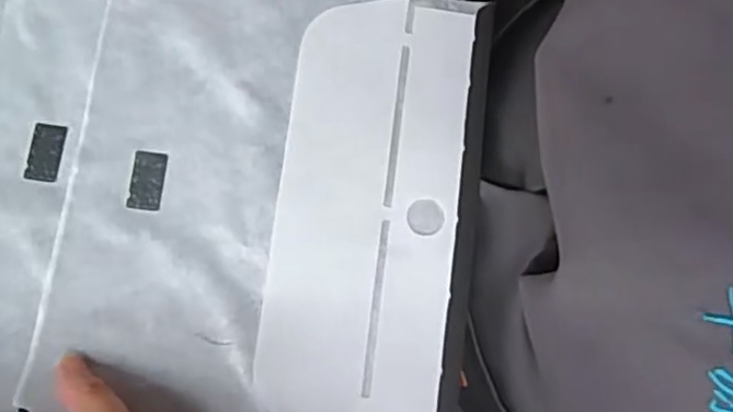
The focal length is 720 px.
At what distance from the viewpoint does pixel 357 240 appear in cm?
35.5

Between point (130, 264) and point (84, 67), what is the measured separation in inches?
4.16

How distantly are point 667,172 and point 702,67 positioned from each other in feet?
0.119

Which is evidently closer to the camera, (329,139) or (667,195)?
(667,195)

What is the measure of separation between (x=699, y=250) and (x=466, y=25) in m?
0.202

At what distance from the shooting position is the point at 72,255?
35.1cm

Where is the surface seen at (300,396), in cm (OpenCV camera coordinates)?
(-3.1, 8.9, 34.2)

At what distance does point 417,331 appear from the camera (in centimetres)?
34.9

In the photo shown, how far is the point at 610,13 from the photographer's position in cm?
25.1

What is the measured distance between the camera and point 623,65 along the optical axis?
245 mm

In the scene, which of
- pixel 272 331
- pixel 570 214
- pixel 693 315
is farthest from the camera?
pixel 272 331

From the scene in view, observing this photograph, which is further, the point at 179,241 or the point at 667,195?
the point at 179,241

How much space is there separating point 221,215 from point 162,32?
0.333ft

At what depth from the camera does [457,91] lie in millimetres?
369

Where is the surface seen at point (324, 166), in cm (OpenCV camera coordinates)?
(-2.1, -2.0, 35.7)

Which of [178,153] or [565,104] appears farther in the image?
[178,153]

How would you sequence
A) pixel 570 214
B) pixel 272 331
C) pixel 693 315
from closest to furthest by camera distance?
pixel 693 315 → pixel 570 214 → pixel 272 331

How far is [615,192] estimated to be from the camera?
0.756 ft

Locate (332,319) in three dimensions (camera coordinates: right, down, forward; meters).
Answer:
(-0.017, 0.054, 0.350)

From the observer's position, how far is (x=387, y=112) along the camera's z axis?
14.36 inches

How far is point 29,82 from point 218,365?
174mm

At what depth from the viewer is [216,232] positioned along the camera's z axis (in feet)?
1.172

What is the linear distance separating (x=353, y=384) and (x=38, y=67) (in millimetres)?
226
